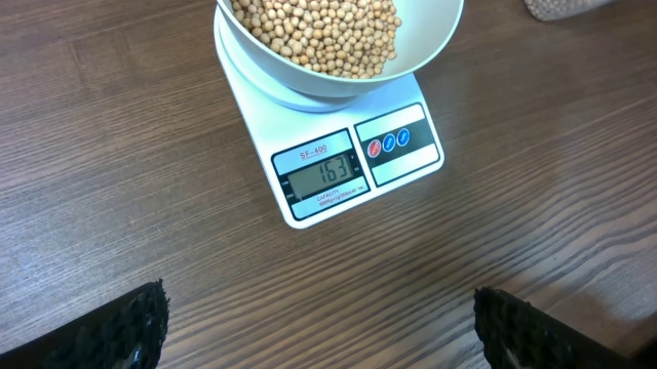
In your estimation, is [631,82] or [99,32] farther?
[631,82]

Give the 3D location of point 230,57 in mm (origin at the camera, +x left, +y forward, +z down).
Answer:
(73, 244, -94)

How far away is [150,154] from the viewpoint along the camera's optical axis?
0.253 metres

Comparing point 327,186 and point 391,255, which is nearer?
point 327,186

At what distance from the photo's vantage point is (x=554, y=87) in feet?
1.168

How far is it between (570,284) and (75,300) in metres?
0.422

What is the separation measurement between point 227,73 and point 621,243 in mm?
420

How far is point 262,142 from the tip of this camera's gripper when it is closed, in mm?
178

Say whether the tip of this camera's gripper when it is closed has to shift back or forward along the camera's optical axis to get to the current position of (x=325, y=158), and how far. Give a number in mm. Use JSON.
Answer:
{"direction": "forward", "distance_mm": 169}

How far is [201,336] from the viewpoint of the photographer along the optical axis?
243 millimetres

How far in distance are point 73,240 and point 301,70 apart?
201 millimetres

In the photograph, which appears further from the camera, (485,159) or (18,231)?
(485,159)

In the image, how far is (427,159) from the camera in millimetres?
290

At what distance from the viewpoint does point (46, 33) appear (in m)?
0.250

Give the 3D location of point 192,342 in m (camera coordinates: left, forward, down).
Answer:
(0.100, 0.241, 0.115)

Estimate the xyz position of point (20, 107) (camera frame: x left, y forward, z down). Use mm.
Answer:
(223, 238, -57)

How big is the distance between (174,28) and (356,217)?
218mm

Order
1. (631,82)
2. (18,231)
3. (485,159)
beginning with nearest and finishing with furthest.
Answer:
(18,231), (485,159), (631,82)

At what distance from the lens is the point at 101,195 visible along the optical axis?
0.241 m

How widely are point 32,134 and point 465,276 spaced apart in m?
0.362

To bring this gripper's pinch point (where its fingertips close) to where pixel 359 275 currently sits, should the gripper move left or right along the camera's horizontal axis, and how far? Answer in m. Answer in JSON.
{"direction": "right", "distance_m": 0.026}

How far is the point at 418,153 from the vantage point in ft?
0.945

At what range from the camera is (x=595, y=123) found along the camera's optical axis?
36.1 centimetres

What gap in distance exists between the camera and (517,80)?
13.62 inches

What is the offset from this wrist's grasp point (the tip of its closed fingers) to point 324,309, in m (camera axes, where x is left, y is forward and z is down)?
(0.003, 0.171, 0.065)

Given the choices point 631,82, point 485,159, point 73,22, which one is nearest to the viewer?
point 73,22

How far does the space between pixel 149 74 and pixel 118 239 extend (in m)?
0.130
